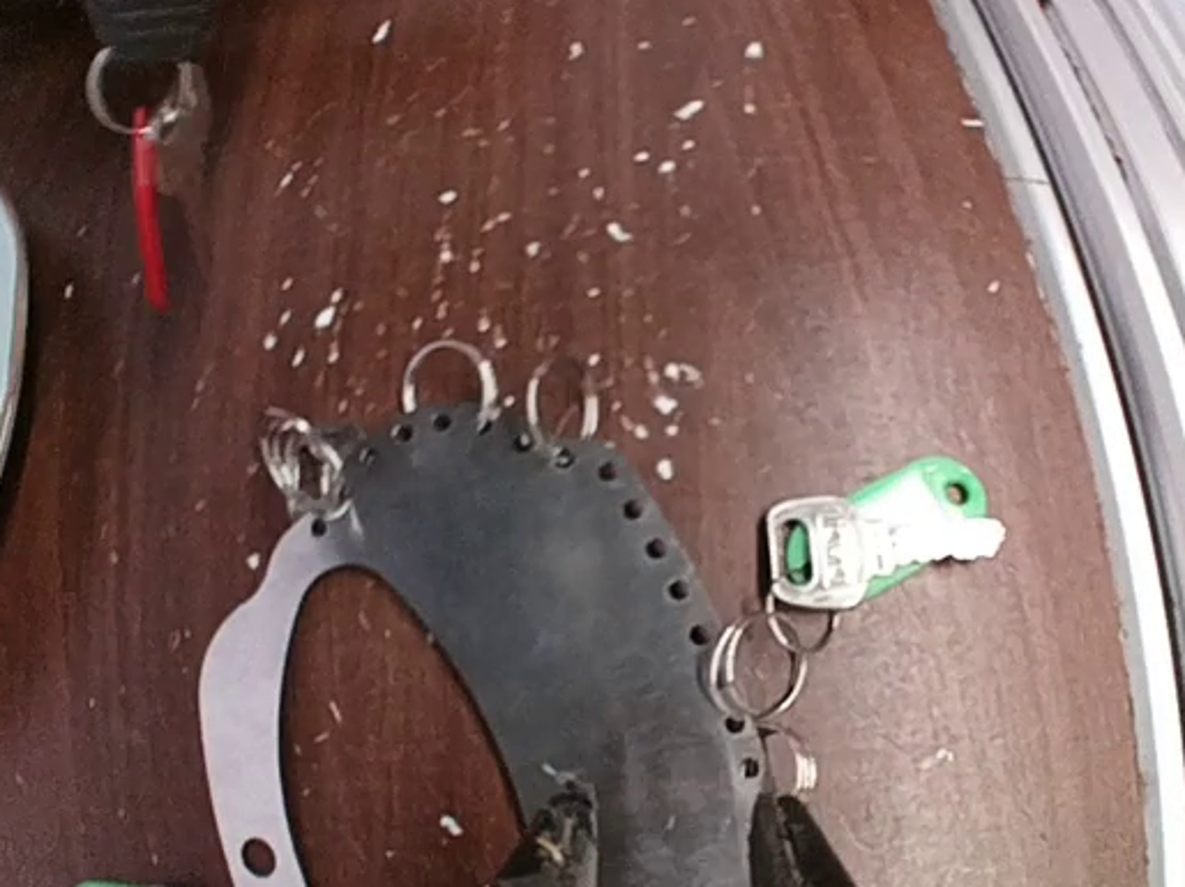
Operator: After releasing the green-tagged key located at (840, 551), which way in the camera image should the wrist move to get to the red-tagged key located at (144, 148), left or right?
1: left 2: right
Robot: 1
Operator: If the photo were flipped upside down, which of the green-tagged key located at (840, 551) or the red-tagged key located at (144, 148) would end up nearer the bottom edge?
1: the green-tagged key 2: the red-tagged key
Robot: 2
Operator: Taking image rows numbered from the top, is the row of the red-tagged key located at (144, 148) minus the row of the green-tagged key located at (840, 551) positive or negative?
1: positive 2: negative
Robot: 2
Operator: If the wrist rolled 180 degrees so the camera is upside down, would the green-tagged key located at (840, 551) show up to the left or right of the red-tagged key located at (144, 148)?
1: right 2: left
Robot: 2
